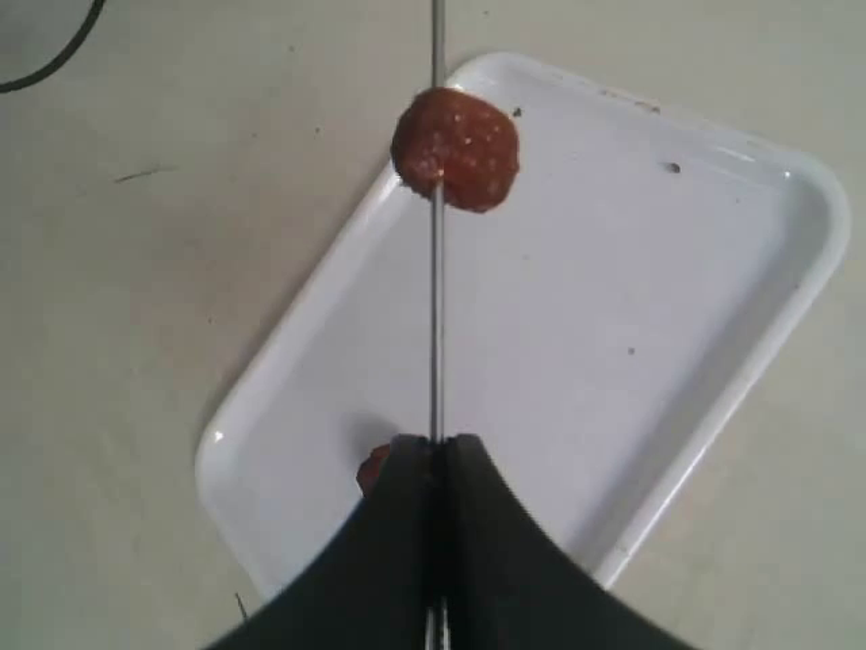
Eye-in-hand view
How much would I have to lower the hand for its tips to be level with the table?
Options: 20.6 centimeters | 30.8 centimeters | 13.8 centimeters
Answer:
13.8 centimeters
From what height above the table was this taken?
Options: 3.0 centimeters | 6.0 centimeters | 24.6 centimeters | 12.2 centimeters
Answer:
24.6 centimeters
